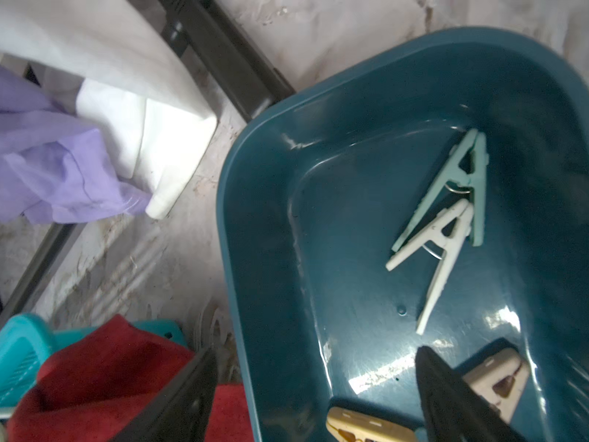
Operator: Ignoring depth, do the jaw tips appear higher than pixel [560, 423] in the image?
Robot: yes
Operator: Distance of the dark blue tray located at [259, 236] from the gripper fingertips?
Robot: 86 millimeters
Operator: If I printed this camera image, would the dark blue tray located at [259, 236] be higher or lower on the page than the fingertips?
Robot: higher
